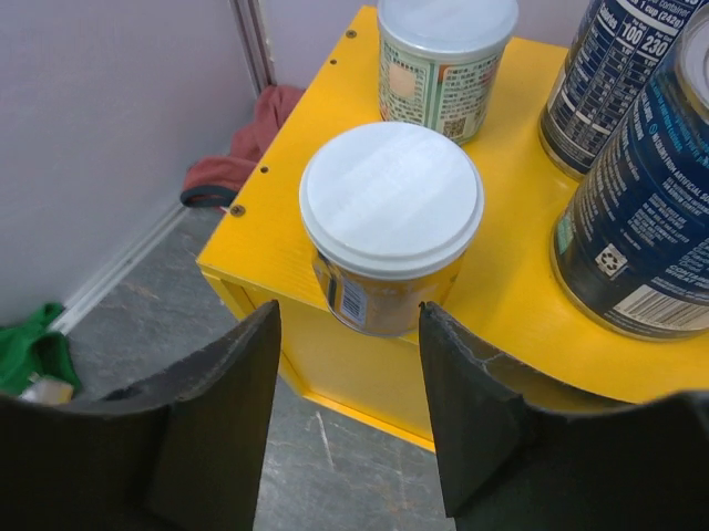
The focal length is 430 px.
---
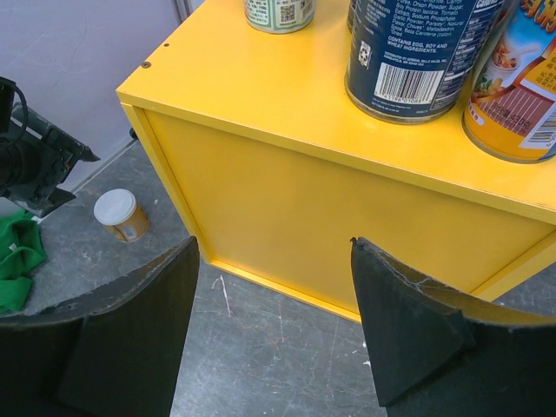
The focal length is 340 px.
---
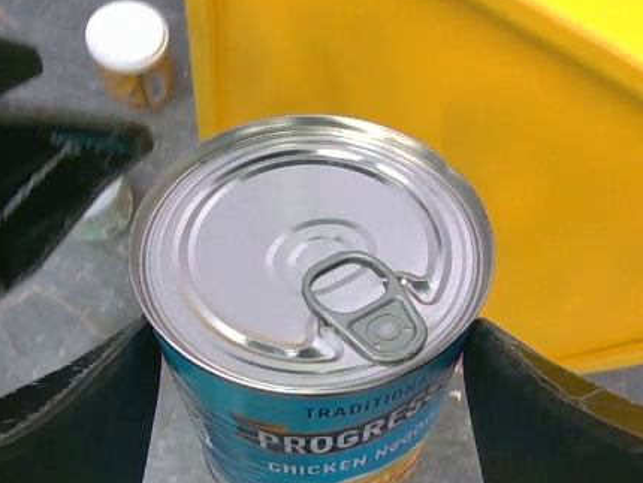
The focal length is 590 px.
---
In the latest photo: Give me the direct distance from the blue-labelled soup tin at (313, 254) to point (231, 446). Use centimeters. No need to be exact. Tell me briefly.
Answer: Roughly 5 centimetres in a straight line.
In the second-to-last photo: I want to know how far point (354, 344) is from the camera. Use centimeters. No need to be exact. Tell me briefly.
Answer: 49 centimetres from the camera.
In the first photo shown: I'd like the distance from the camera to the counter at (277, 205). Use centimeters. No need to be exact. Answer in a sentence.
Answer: It's 24 centimetres away.
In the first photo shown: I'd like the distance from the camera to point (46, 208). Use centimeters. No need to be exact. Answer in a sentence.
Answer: The camera is 56 centimetres from point (46, 208).
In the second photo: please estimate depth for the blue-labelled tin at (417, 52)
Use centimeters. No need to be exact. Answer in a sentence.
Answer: It's roughly 19 centimetres from the lens.
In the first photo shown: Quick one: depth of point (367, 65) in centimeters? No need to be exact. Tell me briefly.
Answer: Around 29 centimetres.
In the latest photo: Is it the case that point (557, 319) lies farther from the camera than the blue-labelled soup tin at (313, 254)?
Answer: Yep
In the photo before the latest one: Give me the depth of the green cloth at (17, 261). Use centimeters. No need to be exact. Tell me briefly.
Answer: Around 54 centimetres.
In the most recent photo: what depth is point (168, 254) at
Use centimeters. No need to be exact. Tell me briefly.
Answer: About 13 centimetres.
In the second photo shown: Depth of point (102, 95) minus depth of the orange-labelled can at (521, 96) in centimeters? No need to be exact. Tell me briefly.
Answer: 51 centimetres.
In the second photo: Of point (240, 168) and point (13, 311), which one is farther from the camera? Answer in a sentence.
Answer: Point (13, 311) is the farther one.
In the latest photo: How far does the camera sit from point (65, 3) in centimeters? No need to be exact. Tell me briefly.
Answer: About 57 centimetres.
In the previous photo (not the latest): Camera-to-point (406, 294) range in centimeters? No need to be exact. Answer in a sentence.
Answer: It's roughly 9 centimetres from the lens.
